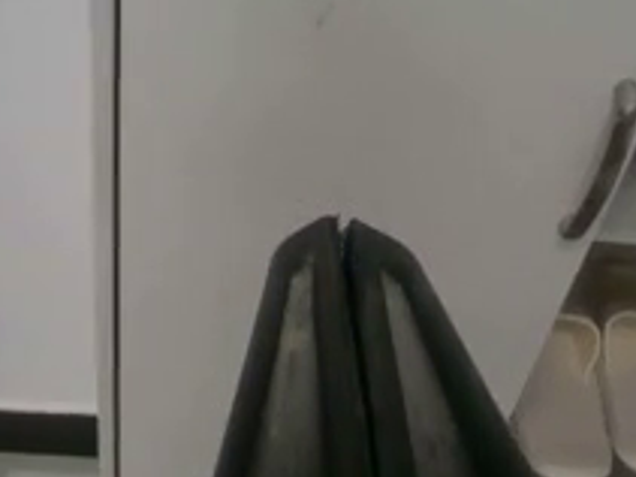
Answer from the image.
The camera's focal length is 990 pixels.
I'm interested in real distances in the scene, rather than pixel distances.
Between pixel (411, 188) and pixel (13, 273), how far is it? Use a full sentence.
The distance from pixel (13, 273) to pixel (411, 188) is 23.5 inches.
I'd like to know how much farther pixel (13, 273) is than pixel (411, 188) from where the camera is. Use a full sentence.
Seen from the camera, pixel (13, 273) lies further off than pixel (411, 188) by about 18.4 inches.
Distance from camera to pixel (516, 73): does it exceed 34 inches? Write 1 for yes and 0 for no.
0
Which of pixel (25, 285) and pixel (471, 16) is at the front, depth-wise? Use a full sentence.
Comparing how far pixel (25, 285) and pixel (471, 16) are from the camera, the nearer is pixel (471, 16).
